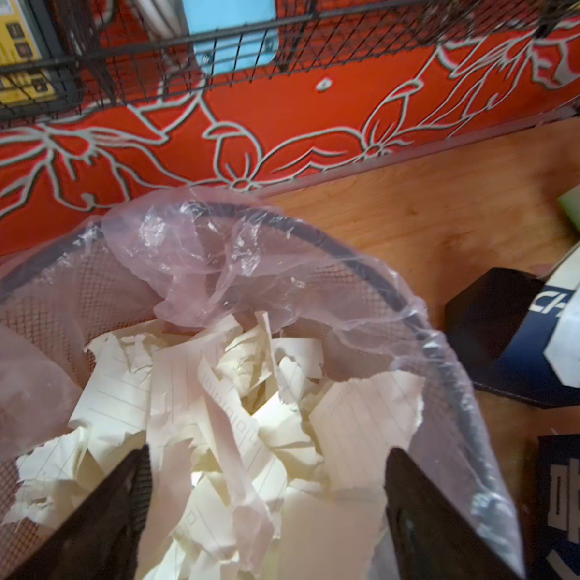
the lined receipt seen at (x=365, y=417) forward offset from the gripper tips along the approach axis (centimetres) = 5.3
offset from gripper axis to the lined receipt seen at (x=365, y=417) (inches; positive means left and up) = [-1.9, -1.6]
